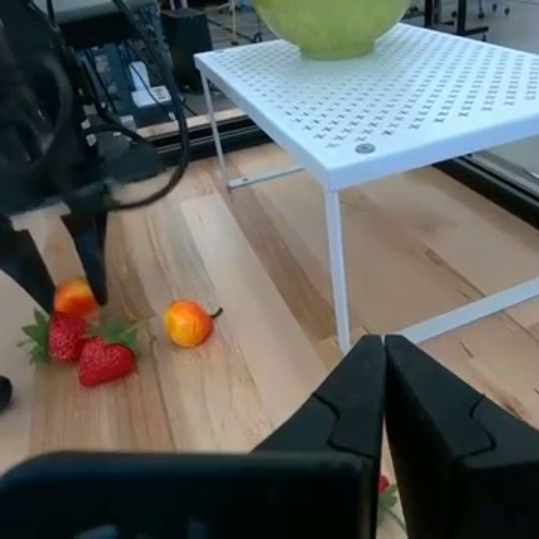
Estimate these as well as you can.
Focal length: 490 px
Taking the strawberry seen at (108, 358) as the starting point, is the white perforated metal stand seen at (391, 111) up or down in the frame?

Up

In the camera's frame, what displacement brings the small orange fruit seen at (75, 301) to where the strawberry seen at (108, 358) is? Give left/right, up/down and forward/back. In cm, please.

Right by 4.5 centimetres / down by 3.3 centimetres / back by 4.4 centimetres

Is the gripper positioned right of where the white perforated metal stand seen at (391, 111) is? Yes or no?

No

